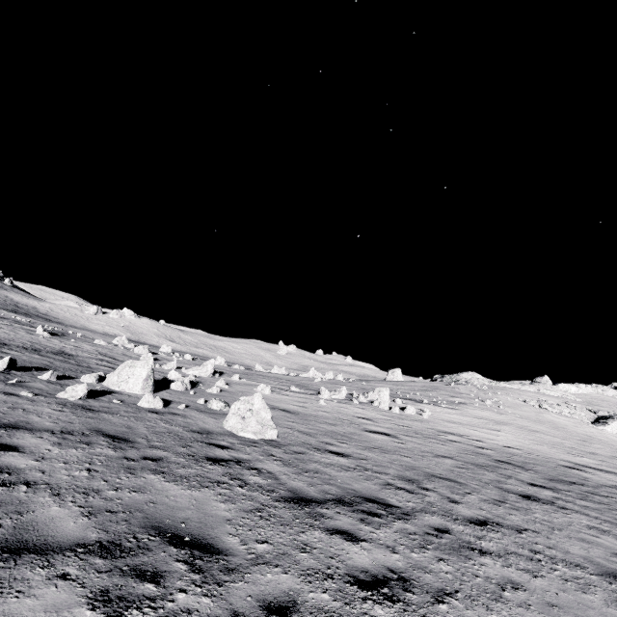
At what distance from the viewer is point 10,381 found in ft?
30.8

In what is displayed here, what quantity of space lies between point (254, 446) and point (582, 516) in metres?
9.36

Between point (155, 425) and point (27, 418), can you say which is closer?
point (27, 418)

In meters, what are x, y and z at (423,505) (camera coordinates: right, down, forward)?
(2.58, 4.41, 6.90)

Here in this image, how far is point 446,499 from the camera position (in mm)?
7590

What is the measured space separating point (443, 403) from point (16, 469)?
32.2 meters

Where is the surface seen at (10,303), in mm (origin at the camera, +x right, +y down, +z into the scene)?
(-55795, -992, 57688)

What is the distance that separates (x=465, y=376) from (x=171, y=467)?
57920mm

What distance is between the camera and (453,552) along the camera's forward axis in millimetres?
5109

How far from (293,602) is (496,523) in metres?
5.82

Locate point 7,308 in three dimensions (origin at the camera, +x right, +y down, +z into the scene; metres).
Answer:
(-46.94, -0.08, 48.06)

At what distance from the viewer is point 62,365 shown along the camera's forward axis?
46.9 ft

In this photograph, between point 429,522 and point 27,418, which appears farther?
point 27,418

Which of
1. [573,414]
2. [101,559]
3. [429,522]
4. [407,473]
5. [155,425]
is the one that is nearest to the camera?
[101,559]

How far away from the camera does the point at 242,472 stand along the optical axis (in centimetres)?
648

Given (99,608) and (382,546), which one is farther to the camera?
(382,546)

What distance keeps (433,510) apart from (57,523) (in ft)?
22.1

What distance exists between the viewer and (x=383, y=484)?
772 cm

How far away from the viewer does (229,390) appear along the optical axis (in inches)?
709

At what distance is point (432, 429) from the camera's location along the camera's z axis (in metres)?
17.9

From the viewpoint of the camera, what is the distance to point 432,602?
3.78 m

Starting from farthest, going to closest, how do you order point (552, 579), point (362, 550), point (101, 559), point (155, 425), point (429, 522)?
point (155, 425), point (429, 522), point (552, 579), point (362, 550), point (101, 559)

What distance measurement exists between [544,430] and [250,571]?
32.5m
